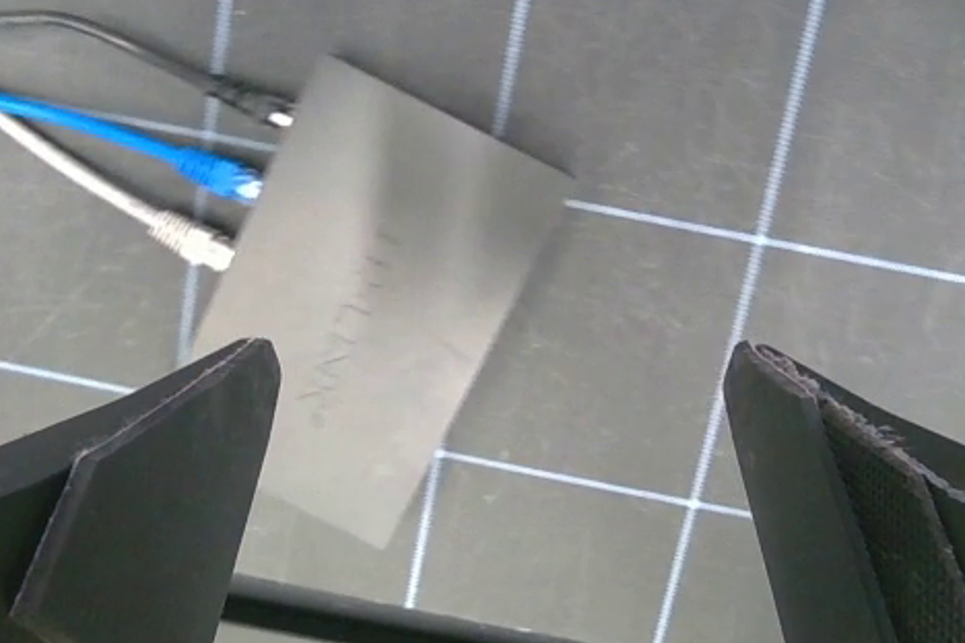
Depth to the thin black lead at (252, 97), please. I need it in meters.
0.303 meters, roughly.
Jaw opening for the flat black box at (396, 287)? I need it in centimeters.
Something like 9.7 centimeters.
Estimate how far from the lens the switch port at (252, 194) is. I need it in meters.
I'd say 0.292 meters.
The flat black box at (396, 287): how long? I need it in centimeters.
I'd put the flat black box at (396, 287) at 15.6 centimeters.
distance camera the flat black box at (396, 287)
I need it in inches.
It's 11.3 inches away.
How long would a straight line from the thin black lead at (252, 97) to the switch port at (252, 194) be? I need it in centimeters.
Looks like 3.9 centimeters.
